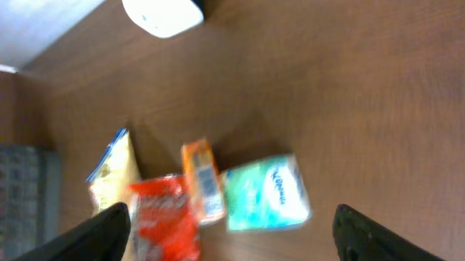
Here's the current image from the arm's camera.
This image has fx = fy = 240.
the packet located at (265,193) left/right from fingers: Right by 3 cm.
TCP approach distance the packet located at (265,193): 9 cm.
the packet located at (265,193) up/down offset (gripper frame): Down by 6 cm.
